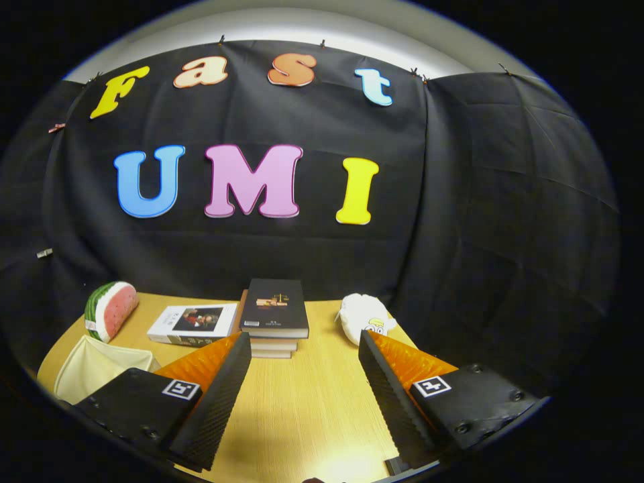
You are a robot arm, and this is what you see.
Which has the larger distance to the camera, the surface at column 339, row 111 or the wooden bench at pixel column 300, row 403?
The surface at column 339, row 111
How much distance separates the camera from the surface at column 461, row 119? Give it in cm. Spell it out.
Seventy-one centimetres
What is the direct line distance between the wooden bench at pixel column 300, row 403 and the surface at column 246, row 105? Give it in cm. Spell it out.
One hundred four centimetres
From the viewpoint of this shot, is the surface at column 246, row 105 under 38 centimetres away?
No
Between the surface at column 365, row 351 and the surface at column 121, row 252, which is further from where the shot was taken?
The surface at column 121, row 252
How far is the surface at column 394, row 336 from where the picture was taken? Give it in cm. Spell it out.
Fifty-nine centimetres
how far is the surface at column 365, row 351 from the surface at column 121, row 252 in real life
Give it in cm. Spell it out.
Ninety-seven centimetres
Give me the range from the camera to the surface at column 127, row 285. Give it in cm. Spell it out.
Fifty centimetres
